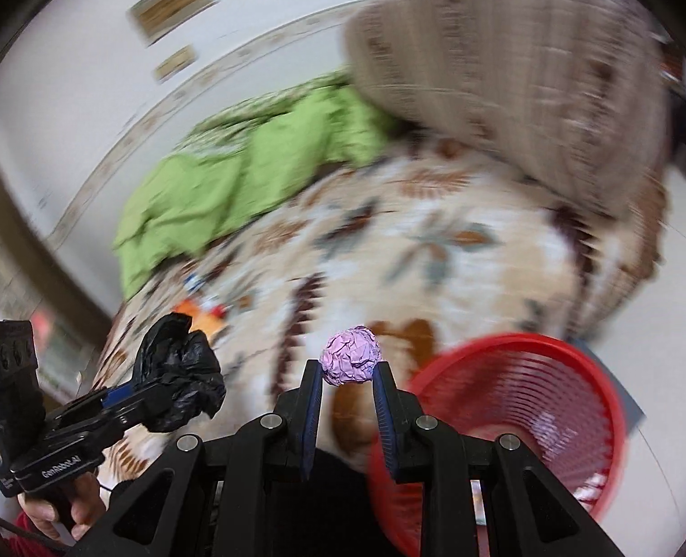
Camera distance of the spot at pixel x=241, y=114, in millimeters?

806 mm

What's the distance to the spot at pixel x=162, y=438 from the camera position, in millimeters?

305 mm

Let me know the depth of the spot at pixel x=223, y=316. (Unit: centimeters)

46.9 cm

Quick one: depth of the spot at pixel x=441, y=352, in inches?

9.9 in

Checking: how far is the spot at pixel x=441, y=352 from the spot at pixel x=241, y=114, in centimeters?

96.6 cm

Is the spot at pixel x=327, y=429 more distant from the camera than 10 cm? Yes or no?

Yes

